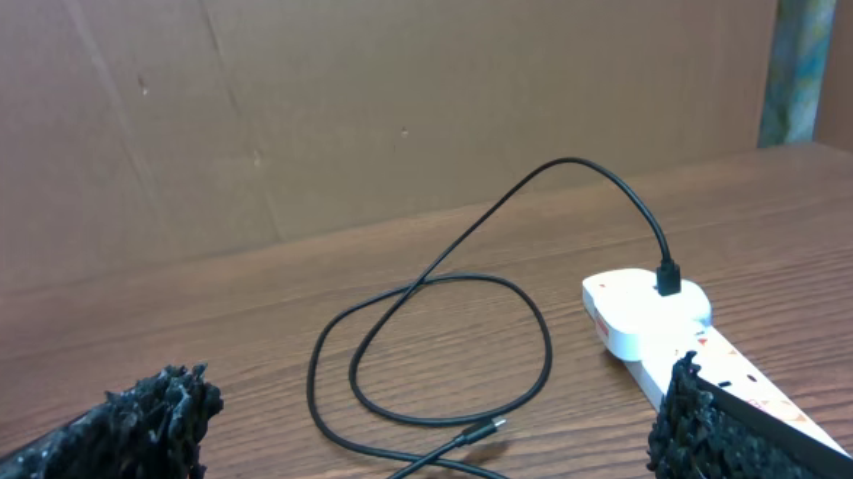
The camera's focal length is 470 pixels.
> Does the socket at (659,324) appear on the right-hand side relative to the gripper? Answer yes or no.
Yes
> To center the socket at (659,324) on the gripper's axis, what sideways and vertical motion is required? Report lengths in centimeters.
13.8 cm right / 10.9 cm down
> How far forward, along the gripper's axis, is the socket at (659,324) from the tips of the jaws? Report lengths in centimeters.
17.0 cm
